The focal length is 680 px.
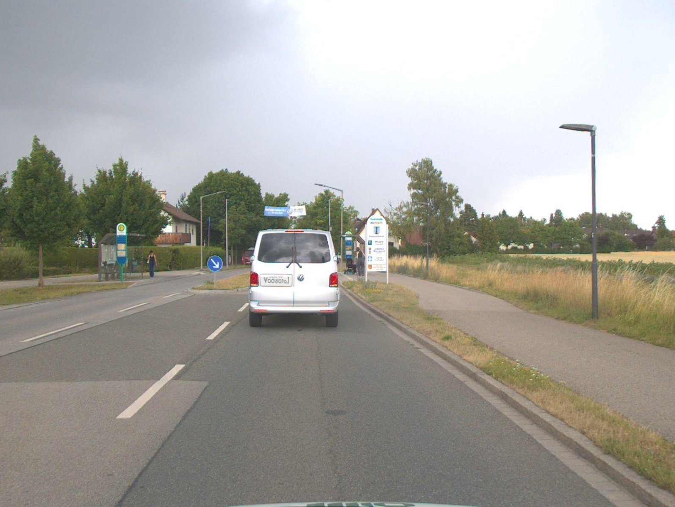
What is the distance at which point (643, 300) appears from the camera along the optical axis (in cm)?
1442

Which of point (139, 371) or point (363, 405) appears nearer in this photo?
point (363, 405)

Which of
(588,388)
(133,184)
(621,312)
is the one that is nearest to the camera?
(588,388)

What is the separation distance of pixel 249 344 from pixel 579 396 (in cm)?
591

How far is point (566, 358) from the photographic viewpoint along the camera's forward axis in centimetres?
1008

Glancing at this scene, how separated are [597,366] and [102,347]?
24.3ft

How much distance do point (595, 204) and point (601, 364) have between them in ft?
19.9

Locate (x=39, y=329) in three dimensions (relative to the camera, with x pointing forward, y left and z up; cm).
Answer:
(1376, 606, -147)

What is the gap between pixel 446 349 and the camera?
412 inches

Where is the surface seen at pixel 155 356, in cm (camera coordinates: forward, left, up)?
(1002, 269, -145)

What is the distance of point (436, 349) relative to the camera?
1069 cm

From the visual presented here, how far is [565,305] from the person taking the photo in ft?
56.4

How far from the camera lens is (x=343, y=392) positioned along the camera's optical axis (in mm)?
7497

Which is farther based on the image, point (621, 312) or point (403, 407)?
point (621, 312)

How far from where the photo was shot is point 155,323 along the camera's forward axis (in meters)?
14.6

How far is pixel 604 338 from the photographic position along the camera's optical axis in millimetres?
12526

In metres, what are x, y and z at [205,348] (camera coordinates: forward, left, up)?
(10.85, 2.11, -1.45)

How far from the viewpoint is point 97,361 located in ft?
31.2

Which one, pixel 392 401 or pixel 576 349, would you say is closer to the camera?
pixel 392 401

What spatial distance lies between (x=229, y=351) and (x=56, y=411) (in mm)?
4301

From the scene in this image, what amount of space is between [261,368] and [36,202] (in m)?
26.0

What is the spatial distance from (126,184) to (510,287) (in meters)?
26.8

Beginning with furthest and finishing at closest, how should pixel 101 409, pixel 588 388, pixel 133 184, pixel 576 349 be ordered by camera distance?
pixel 133 184, pixel 576 349, pixel 588 388, pixel 101 409
